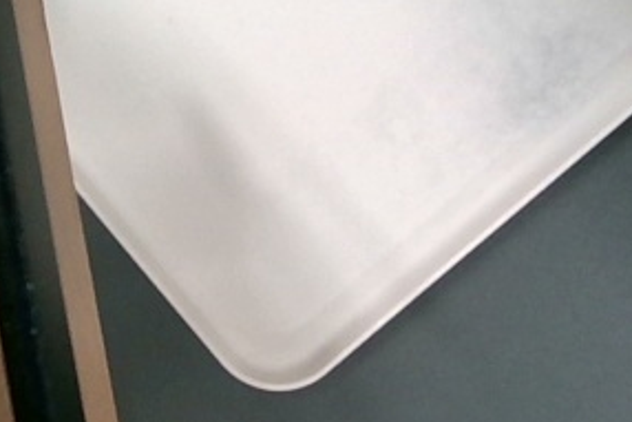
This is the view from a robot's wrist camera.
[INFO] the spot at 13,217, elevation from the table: 27.2 cm.
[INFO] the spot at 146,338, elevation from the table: 0.0 cm.
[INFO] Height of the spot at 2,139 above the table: 27.2 cm.
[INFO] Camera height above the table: 39.9 cm.
